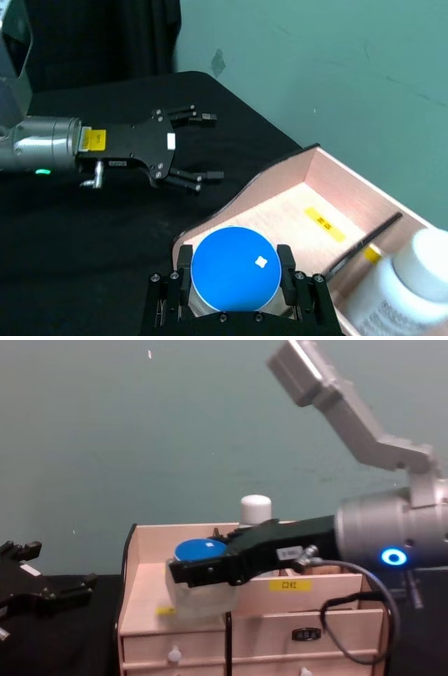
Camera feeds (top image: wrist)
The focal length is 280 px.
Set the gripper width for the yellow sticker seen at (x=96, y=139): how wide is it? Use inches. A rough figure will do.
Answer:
Best guess: 1 in.
